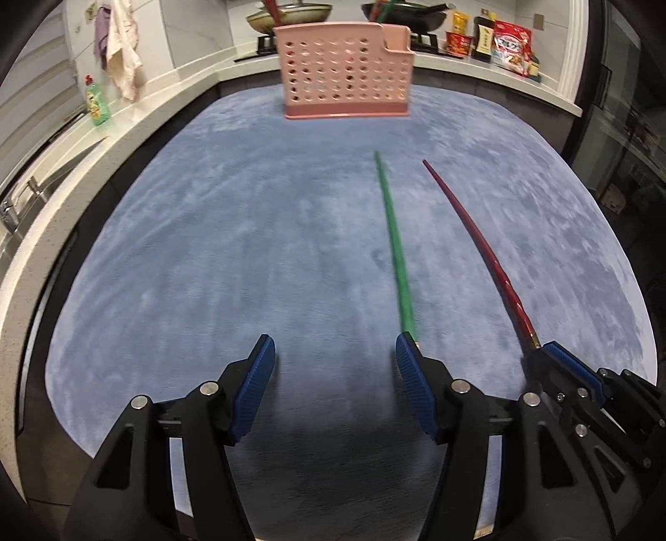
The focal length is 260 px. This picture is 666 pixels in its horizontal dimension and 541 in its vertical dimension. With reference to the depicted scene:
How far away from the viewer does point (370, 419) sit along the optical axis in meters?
0.116

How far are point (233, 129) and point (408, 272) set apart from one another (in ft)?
1.072

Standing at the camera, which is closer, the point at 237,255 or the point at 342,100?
the point at 237,255

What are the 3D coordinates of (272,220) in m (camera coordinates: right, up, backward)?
(-0.049, 0.039, -0.198)

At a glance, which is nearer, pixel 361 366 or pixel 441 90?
pixel 361 366

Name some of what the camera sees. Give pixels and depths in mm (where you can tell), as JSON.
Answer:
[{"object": "pink perforated utensil basket", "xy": [345, 70], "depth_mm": 262}, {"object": "green chopstick", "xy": [393, 241], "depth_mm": 178}, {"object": "green dish-soap bottle", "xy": [96, 102]}, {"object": "red chopstick", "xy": [486, 251], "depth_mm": 174}, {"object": "blue mat", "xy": [249, 232], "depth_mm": 191}, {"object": "white counter", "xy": [137, 121], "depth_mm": 304}]

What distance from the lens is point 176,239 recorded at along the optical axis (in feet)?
0.634

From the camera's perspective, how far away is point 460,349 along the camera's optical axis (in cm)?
13.5

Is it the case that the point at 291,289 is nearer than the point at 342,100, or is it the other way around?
the point at 291,289

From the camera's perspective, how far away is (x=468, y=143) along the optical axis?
276 millimetres

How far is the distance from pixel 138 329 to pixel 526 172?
0.442m

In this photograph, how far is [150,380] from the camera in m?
0.125

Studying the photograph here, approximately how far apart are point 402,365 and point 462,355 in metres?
0.050

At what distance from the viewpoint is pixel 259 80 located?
58.0cm

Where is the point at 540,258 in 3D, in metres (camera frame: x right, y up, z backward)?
(0.181, 0.010, -0.169)

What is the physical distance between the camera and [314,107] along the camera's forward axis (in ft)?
1.017

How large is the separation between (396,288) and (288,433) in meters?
0.108

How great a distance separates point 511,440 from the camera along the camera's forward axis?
52 millimetres
